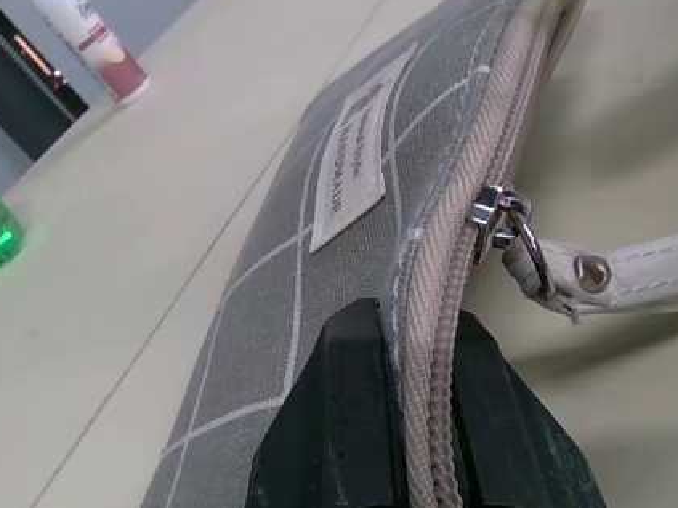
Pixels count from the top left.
* **pixel (x=401, y=460) depth (cm):** 6.5
* **camera range to pixel (x=282, y=137) (cm):** 30.7
* **depth of pixel (x=223, y=250) (cm):** 25.7
